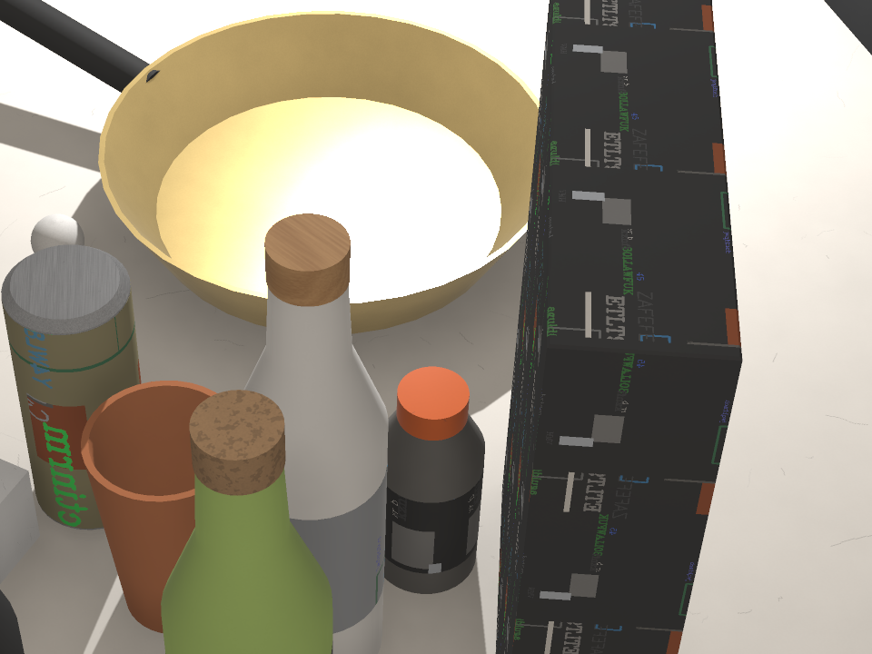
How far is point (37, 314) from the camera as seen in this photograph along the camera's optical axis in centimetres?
75.8

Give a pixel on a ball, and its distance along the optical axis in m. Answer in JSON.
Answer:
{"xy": [56, 232], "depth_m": 0.954}

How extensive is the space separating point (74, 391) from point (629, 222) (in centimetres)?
30.8

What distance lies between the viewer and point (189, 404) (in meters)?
0.783

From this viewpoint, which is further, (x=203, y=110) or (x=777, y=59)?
(x=777, y=59)

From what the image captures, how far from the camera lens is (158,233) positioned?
3.233ft

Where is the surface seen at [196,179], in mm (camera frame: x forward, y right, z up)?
(1020, -131, 81)

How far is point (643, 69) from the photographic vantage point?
2.023 feet

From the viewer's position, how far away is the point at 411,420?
768 mm

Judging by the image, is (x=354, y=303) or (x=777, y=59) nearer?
(x=354, y=303)

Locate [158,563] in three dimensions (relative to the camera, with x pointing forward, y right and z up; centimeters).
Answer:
(76.8, -11.4, -9.7)

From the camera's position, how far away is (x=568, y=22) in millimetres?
634

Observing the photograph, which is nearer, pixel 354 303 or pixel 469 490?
pixel 469 490

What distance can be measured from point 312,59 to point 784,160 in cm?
27.4

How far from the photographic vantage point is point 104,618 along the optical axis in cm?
81.7

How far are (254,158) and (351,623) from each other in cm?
34.8

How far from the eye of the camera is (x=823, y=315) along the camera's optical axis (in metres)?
0.969

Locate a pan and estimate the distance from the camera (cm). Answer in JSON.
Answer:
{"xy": [312, 143], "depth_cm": 104.5}

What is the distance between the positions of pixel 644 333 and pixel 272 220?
49.5 centimetres
